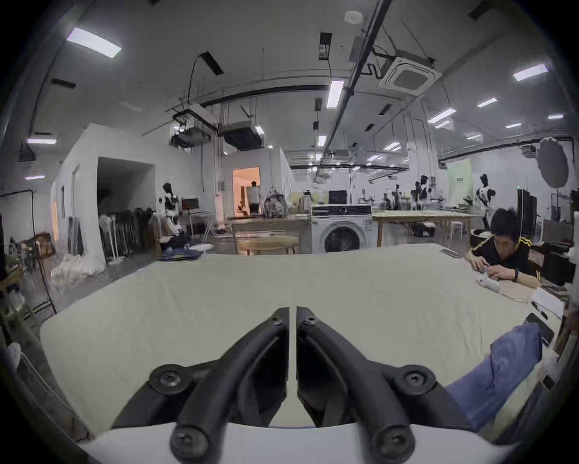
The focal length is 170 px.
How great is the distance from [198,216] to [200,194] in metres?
1.039

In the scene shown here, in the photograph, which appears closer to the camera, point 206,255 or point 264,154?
point 206,255

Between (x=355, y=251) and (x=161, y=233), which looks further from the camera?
(x=161, y=233)

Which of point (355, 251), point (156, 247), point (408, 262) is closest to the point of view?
point (408, 262)

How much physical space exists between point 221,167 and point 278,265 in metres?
6.464

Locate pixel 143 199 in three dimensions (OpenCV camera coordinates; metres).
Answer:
(-4.450, -0.999, 3.904)

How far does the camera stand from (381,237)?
1.603m

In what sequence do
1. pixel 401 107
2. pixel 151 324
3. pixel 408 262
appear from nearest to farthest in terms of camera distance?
pixel 151 324 → pixel 408 262 → pixel 401 107

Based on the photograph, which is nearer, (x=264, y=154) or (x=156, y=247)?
(x=156, y=247)

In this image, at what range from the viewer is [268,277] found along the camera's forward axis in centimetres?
75.3

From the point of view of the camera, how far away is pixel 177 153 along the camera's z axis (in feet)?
15.329

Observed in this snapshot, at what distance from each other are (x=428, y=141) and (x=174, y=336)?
322.25 inches

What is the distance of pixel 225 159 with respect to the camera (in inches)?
248.39

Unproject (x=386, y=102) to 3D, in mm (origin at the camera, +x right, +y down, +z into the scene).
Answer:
(4120, -5560, 5205)

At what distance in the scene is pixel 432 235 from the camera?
340.7 cm

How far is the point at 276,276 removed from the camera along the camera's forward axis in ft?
2.486

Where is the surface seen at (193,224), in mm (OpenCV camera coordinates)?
(-3157, -269, 5081)

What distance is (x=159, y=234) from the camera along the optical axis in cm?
398.2

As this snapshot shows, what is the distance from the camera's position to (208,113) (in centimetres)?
342.7

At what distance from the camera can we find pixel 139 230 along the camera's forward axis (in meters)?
3.498

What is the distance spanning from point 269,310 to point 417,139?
765.9 cm

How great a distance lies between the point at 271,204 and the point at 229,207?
5.360 metres

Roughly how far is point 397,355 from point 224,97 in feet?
16.701
